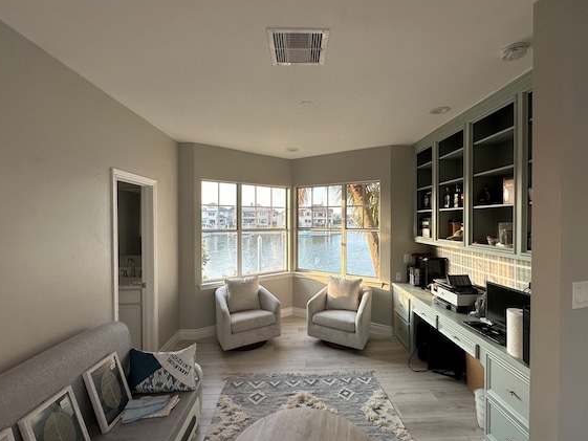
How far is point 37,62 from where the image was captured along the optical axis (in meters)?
1.83

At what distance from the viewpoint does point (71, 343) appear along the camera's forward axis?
186cm

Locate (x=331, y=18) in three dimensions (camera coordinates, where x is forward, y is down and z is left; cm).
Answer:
(153, -104, -20)

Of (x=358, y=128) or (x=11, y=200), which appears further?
(x=358, y=128)

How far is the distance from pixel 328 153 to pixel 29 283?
12.6ft

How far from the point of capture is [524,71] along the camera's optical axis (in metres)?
2.02

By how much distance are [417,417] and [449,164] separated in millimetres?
2670

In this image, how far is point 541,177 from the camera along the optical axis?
137cm

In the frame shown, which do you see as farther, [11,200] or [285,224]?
[285,224]

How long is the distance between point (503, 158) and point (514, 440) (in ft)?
7.42

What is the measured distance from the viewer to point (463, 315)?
2642 mm

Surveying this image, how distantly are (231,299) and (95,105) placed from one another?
2563 millimetres

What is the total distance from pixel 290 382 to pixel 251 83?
2.75m

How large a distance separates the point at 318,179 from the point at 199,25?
132 inches

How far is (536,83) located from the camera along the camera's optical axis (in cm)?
142

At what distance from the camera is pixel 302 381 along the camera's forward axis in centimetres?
293

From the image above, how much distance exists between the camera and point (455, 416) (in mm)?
2366

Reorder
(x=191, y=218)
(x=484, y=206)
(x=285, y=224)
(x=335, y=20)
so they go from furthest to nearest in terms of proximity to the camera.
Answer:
(x=285, y=224), (x=191, y=218), (x=484, y=206), (x=335, y=20)

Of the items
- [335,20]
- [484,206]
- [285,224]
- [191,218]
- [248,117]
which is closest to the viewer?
[335,20]

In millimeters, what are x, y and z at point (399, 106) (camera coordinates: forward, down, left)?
(2695, -1051, -980)

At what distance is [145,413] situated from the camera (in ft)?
6.20

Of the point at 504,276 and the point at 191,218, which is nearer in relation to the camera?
the point at 504,276

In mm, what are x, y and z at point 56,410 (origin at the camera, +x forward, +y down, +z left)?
(1524, 964, 1204)
